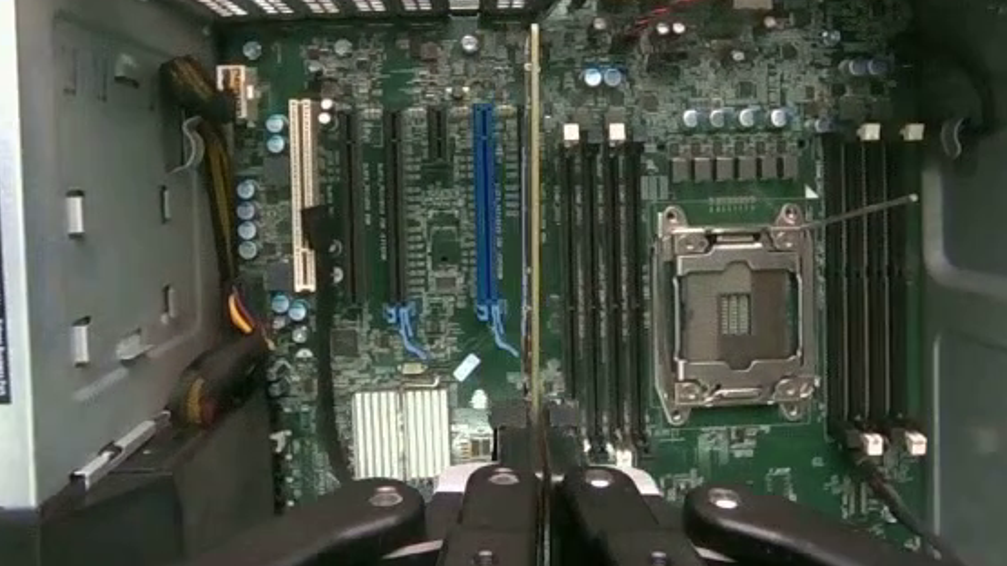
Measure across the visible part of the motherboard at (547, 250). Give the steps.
Physical size ≈ 32.1 cm
Edges: (237, 252), (916, 249)
Size in the image = √((916 − 237)² + (252 − 249)²) = 679 px
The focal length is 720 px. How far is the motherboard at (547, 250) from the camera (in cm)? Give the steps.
Distance = focal length × physical size / size in the image = 720 × 32.1 / 679 = 34.0 cm
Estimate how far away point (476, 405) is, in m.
0.34
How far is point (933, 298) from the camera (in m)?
0.34
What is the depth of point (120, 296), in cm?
24.1
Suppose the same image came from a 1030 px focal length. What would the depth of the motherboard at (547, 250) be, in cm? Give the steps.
Distance = focal length × physical size / size in the image = 1030 × 32.1 / 679 = 48.7 cm
